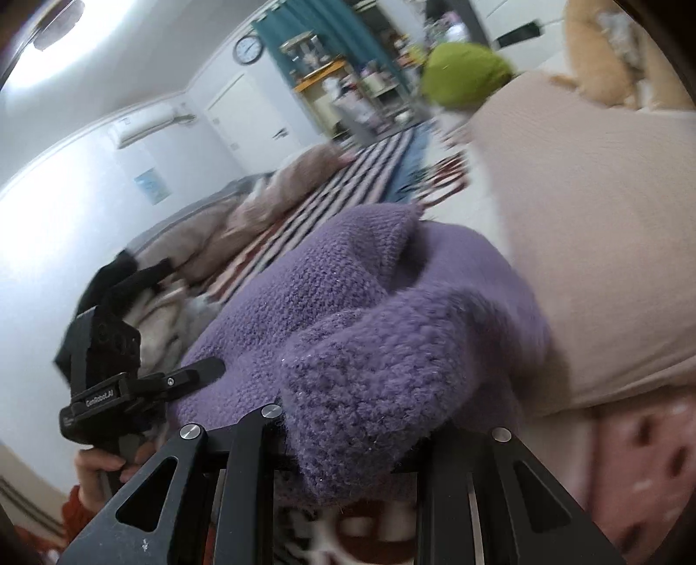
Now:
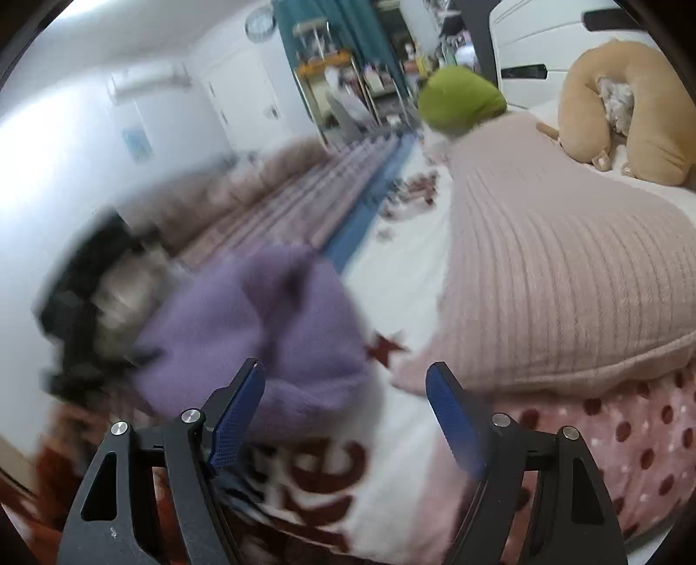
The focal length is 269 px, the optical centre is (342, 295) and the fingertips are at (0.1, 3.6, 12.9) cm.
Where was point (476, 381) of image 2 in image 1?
[590, 395]
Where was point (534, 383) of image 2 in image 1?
[653, 382]
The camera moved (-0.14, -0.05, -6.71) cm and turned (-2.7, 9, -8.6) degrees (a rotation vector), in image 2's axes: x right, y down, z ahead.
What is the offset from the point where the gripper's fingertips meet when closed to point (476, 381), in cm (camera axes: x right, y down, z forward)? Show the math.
Match in image 1: (590, 395)
Lens distortion: too large to triangulate
Depth by eye ~ 17.2 cm
Right of the camera ~ 9.8 cm
Down from the camera ~ 6.4 cm
From the fingertips = (right, down, depth) - fingertips = (9.8, 6.4, 17.2) - (0.1, 3.6, 12.9) = (9.7, 2.8, 4.3) cm
Would the fingertips close on that exact spot? no
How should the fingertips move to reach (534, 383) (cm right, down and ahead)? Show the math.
Match in image 1: (653, 382)
Lens distortion: too large to triangulate
Depth by eye ~ 14.4 cm
Right of the camera ~ 13.5 cm
Down from the camera ~ 6.2 cm
From the fingertips = (right, down, depth) - fingertips = (13.5, 6.2, 14.4) - (0.1, 3.6, 12.9) = (13.4, 2.6, 1.5) cm
Would the fingertips close on that exact spot? no
